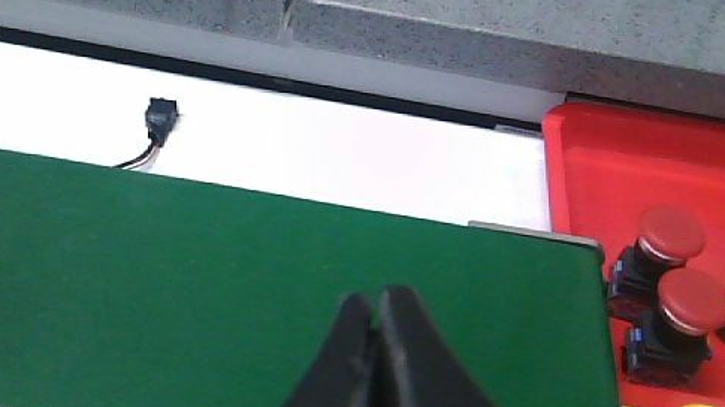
(1) Viewed upside down, would the red button at (668, 231) look higher in the photo than the small black connector at (160, 112)?
Solution: yes
(2) Sweeping the red button at (668, 231) closer to the small black connector at (160, 112): fingers go on which side of the red button at (668, 231), right or left, in the camera view?
Solution: right
(3) If arms enter from the left and right edges of the photo and the nearer arm always does the grasp, should the right arm take the red tray at (619, 160)?
Solution: yes
(4) An instruction says 'move ___ from the small black connector at (160, 112) to reach the red button at (668, 231)' in the camera's view. Which word would make it wrong, left or right?
Solution: left
